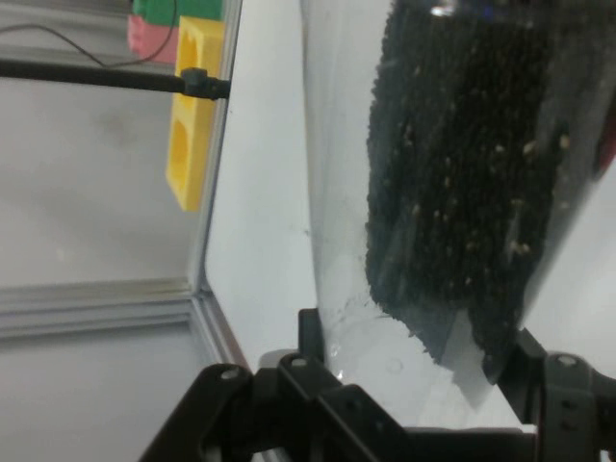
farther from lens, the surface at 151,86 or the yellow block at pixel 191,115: the yellow block at pixel 191,115
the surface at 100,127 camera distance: 167 cm
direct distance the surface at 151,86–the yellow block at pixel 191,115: 21 cm
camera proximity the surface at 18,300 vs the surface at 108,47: the surface at 18,300
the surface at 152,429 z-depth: 83 cm
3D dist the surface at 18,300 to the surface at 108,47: 193 cm
